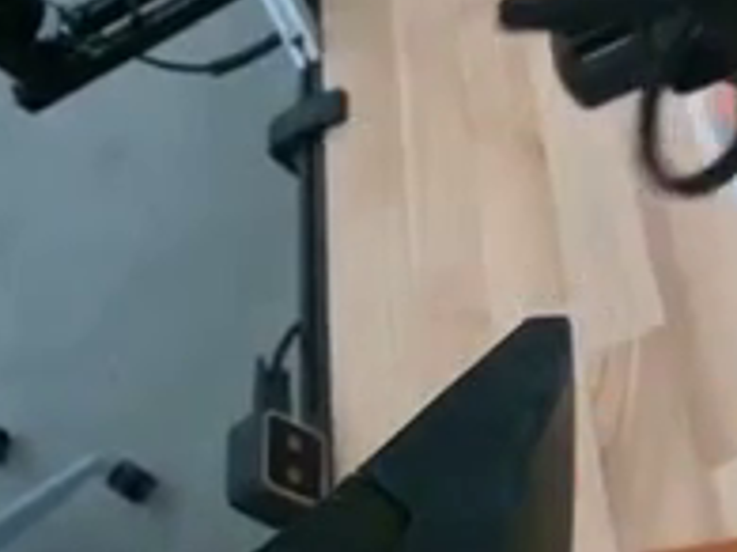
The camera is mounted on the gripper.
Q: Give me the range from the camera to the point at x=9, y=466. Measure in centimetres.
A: 227 cm
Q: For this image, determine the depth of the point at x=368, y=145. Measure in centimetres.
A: 77 cm
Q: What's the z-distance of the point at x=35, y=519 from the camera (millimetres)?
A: 2105 mm
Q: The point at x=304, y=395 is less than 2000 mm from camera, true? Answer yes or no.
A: yes
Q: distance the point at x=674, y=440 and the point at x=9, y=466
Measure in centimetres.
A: 189 cm
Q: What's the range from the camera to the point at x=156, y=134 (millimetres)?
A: 2534 mm
